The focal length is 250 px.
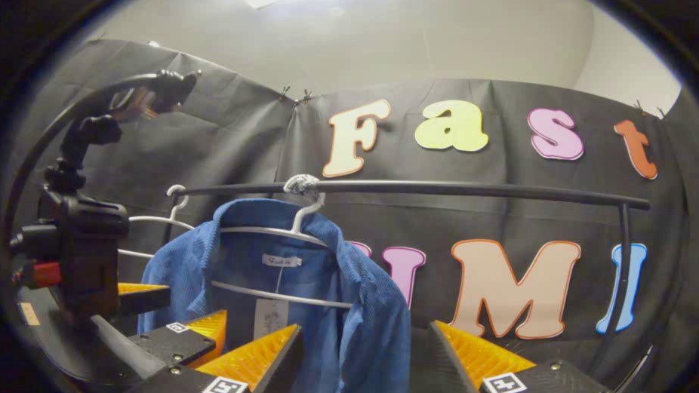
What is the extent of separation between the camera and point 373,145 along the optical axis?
2.841ft

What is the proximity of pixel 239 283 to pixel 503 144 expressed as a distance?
810mm

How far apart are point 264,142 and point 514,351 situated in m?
1.234

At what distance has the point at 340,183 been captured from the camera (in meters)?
0.324

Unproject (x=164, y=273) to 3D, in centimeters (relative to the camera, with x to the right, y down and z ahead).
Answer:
(-23.2, 9.6, 21.9)

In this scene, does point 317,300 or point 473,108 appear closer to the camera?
point 317,300

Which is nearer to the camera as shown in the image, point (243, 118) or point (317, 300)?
point (317, 300)

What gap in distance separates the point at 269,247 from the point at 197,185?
0.589 m

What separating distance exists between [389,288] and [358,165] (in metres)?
0.591

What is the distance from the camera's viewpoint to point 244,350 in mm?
87

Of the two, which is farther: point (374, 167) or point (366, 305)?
point (374, 167)

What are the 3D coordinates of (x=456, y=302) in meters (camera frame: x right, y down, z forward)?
(0.268, 0.297, 0.505)

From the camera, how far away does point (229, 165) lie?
0.837 meters

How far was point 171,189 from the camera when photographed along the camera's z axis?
445mm

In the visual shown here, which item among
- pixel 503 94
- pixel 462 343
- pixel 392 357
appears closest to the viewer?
pixel 462 343

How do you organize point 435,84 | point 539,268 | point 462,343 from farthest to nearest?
point 435,84, point 539,268, point 462,343

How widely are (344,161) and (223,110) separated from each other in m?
0.576

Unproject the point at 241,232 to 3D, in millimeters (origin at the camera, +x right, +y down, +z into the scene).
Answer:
(-144, 51, 295)

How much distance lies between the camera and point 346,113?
1011 millimetres

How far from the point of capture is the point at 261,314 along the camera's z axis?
26.4 centimetres

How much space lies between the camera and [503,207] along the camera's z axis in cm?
55.0

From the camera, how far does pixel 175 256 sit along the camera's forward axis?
0.235m

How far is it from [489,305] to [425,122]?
2.337ft
